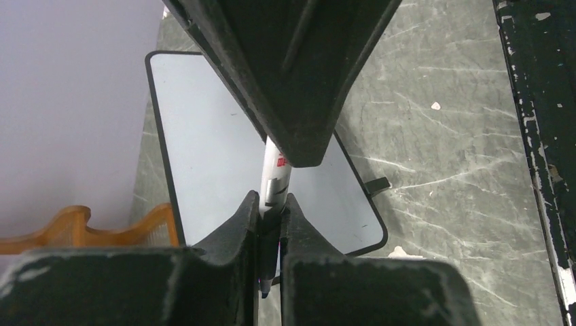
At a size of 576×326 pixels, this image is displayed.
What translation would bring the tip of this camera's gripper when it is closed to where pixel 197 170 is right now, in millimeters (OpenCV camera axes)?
(-81, -12, 135)

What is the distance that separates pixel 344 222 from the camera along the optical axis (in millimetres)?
309

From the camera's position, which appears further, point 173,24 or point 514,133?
point 173,24

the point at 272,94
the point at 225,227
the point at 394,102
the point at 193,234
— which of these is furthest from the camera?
the point at 394,102

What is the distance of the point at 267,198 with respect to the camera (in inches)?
4.33

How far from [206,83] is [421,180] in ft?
0.90

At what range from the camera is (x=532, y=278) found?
0.26 meters

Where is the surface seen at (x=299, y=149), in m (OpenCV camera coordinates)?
(0.004, -0.005, 0.091)

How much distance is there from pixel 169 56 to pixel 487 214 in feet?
1.29

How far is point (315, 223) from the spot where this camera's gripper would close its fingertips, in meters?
0.16

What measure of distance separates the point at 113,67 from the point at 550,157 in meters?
0.79

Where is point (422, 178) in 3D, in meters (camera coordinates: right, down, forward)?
(0.154, 0.016, 0.332)

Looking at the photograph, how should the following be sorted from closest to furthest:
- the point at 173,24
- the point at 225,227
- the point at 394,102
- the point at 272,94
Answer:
1. the point at 272,94
2. the point at 225,227
3. the point at 394,102
4. the point at 173,24

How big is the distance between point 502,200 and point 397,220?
4.06 inches

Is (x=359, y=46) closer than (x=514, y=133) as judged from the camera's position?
Yes

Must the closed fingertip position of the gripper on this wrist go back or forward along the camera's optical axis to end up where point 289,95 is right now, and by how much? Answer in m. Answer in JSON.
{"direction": "back", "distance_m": 0.071}

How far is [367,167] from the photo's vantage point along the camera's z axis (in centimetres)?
37.2

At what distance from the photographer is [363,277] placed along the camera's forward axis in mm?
33

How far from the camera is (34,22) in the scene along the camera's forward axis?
55.7 cm

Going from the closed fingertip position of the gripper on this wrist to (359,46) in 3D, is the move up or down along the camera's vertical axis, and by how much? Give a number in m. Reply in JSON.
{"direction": "up", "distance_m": 0.049}

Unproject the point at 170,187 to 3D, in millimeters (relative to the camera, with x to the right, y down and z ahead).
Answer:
(-106, 21, 267)

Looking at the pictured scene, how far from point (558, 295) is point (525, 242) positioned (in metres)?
0.05

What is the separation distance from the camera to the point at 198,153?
296mm

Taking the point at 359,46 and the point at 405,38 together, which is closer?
the point at 359,46

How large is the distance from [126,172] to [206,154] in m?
0.47

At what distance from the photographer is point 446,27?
35.6 cm

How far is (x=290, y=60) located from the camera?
72mm
